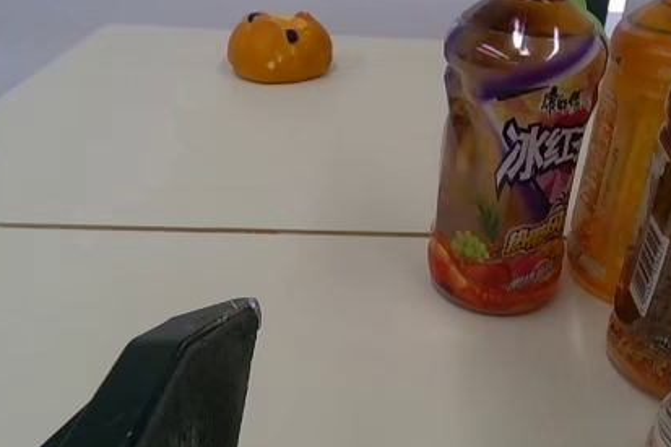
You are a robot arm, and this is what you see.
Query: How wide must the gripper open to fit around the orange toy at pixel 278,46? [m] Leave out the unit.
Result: 0.057
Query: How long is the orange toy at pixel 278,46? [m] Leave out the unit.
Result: 0.084
